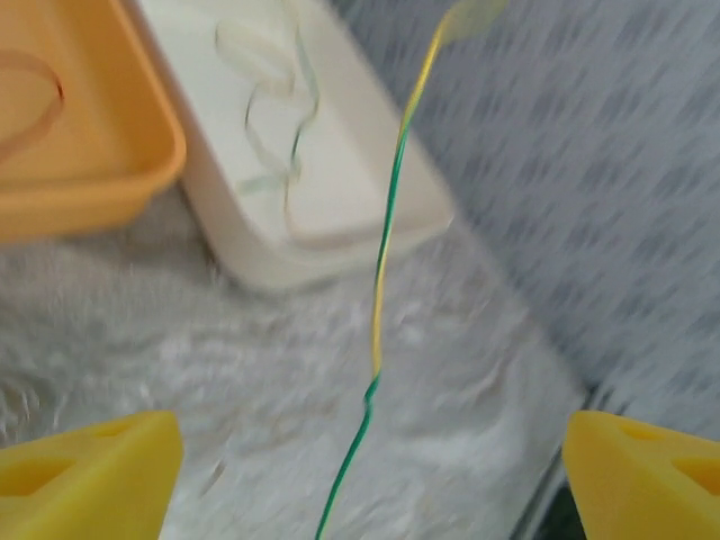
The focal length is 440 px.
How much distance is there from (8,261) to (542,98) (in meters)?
0.606

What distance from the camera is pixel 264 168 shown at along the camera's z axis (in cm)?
44.3

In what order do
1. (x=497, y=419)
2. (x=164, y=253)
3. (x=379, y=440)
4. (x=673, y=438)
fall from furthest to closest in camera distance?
(x=497, y=419), (x=379, y=440), (x=164, y=253), (x=673, y=438)

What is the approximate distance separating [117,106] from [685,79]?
0.588 metres

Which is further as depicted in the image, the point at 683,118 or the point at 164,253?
the point at 683,118

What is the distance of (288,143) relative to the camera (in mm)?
484

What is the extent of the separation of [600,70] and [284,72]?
39.3 cm

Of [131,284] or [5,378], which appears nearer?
[5,378]

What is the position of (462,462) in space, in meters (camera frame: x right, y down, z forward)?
(0.091, 0.179, 0.409)

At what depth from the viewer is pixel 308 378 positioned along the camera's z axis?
1.177ft

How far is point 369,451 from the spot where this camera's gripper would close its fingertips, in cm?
28.8

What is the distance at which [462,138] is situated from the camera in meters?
0.678

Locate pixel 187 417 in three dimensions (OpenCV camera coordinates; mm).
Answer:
(-118, 97, 290)

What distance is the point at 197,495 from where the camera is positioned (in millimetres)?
271

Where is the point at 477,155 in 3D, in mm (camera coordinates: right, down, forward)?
(170, -175, 670)

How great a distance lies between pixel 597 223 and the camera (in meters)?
0.591

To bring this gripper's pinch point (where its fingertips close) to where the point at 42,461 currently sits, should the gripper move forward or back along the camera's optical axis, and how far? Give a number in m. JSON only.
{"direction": "back", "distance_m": 0.022}

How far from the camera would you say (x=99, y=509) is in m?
0.068

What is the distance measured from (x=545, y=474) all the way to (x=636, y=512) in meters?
0.460

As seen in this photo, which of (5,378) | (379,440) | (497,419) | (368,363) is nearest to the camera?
(5,378)

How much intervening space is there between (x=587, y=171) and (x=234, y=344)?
502mm

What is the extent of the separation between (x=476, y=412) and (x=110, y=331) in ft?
1.127

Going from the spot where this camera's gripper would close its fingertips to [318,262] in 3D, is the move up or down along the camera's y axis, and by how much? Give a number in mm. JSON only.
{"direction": "up", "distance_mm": 41}

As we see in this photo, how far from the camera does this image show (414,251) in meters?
0.527

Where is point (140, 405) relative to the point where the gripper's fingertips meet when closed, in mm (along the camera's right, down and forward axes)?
(-144, 50, 184)

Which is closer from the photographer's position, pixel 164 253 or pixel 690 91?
pixel 164 253

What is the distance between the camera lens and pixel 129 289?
12.16 inches
